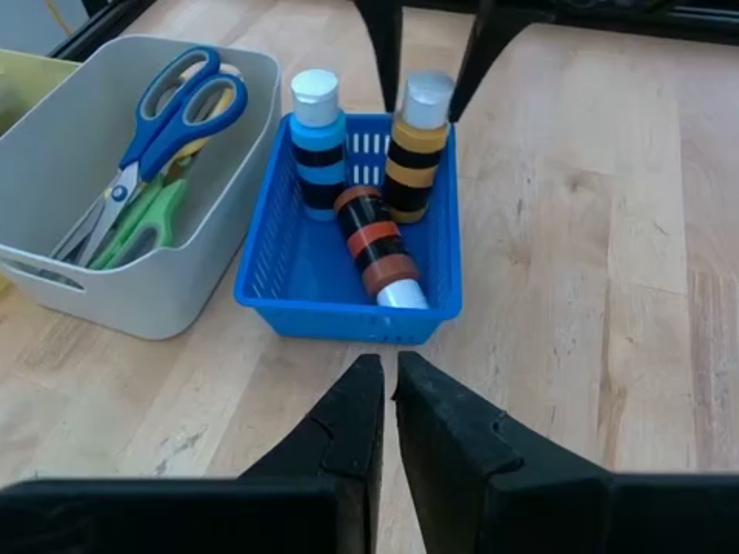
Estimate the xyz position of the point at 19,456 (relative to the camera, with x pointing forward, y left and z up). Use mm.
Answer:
(253, 188, -96)

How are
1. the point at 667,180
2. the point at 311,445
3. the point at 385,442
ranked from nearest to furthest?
the point at 311,445
the point at 385,442
the point at 667,180

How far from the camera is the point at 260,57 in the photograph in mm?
329

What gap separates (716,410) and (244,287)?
0.257 meters

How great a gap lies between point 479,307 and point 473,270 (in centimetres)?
2.8

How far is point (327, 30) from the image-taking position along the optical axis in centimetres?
50.0

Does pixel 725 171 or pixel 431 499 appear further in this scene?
pixel 725 171

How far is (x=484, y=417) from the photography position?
74mm

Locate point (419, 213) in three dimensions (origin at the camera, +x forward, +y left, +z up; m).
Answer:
(0.337, -0.033, 0.043)

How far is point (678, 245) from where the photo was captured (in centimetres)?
33.8

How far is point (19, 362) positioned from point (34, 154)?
0.130 metres

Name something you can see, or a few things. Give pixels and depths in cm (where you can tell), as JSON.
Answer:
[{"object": "blue bottle", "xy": [317, 131], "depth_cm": 28.7}, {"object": "blue-handled scissors", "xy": [174, 114], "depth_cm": 32.0}, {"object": "yellow-brown bottle", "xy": [419, 146], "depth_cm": 29.0}, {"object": "blue tray", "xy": [350, 293]}, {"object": "grey tray", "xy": [43, 231], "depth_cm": 32.1}, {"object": "brown-orange bottle", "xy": [379, 253], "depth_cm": 29.1}]

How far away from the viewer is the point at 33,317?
303mm

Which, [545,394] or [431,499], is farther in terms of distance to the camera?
[545,394]

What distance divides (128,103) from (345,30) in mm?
237

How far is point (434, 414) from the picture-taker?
0.077 meters

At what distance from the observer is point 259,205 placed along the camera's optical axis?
279mm

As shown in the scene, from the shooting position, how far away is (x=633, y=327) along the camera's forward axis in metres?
0.302
